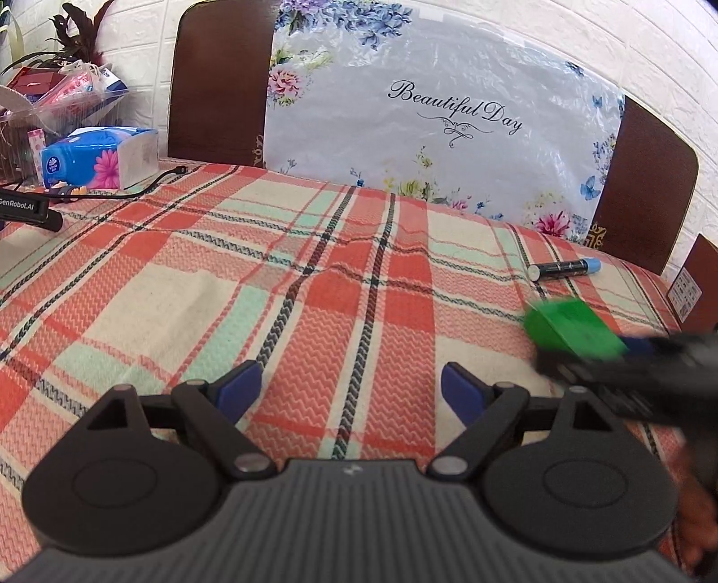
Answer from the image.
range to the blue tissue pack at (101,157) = 26.2 cm
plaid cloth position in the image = (278,278)
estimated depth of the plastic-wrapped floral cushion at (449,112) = 35.3 cm
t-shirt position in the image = not in frame
